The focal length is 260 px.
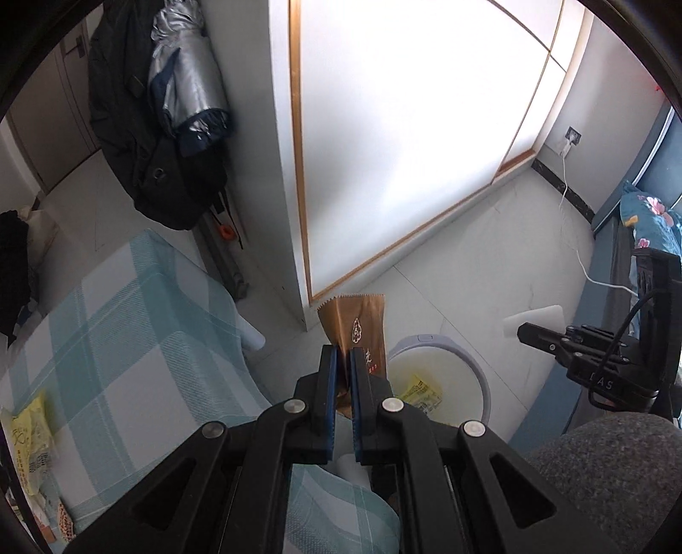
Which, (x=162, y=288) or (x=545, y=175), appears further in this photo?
(x=545, y=175)

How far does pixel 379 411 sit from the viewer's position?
0.246ft

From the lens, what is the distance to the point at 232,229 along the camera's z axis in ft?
2.315

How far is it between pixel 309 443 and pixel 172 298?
0.178 metres

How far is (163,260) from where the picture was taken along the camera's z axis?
0.680 ft

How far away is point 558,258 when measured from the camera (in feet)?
2.656

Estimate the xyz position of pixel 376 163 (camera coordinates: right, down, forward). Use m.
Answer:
(0.046, -0.167, 0.311)

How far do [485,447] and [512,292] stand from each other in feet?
2.725

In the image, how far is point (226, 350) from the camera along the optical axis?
27.1cm

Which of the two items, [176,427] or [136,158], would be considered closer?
[176,427]

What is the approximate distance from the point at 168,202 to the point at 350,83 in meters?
0.277

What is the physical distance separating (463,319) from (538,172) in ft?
4.077

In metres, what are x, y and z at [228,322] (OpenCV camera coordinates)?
(-0.151, 0.042, 0.332)

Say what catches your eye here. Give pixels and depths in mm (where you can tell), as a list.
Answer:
- brown paper wrapper (358, 326): 128 mm
- folded umbrella (183, 85)
- white sliding door (405, 149): 327 mm
- yellow wrapper (420, 390): 458 mm
- white round trash bin (478, 375): 366 mm
- teal checked cloth (119, 341): 154 mm

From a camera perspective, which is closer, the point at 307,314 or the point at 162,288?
the point at 162,288

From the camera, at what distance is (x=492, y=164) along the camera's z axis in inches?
25.28

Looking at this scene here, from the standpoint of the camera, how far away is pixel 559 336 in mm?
152

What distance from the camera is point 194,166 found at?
293 millimetres
